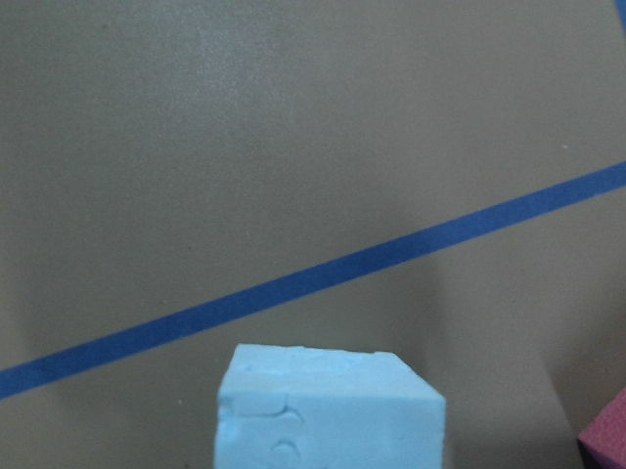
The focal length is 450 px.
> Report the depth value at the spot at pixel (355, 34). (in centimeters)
Somewhere near 17.9 cm.
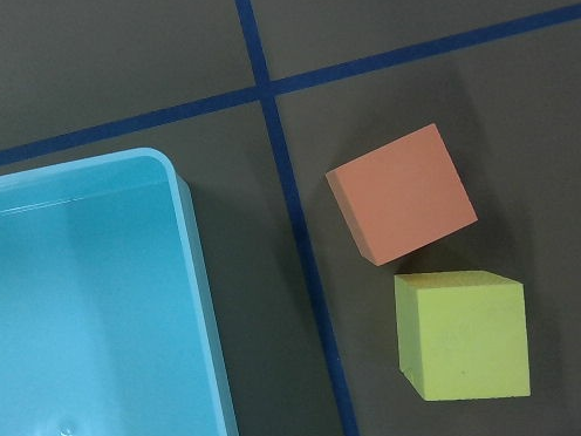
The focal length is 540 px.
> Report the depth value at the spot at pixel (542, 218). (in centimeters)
Somewhere near 37.9 cm.
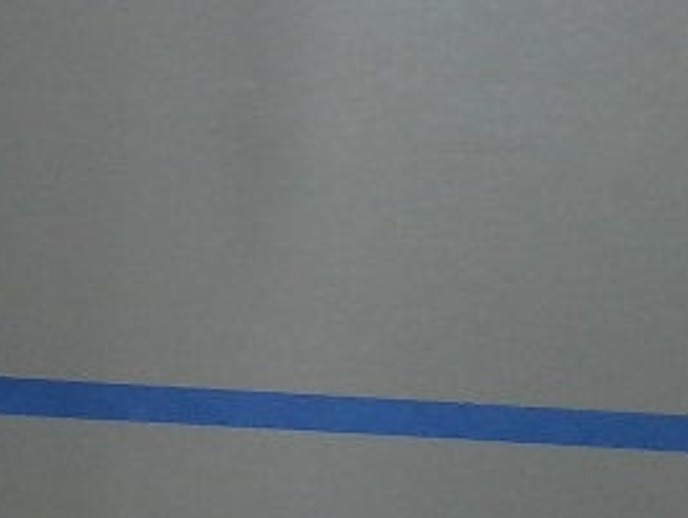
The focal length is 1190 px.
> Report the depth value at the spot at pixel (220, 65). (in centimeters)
Somewhere near 32.9 cm.
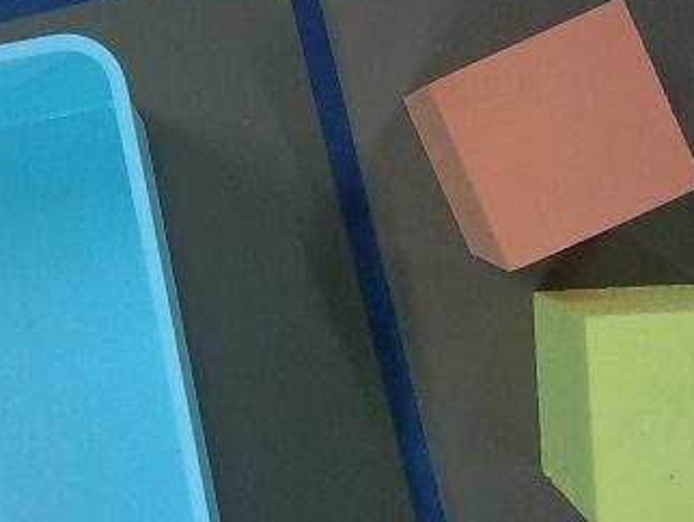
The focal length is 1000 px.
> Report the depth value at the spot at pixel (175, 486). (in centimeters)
Somewhere near 36.4 cm.
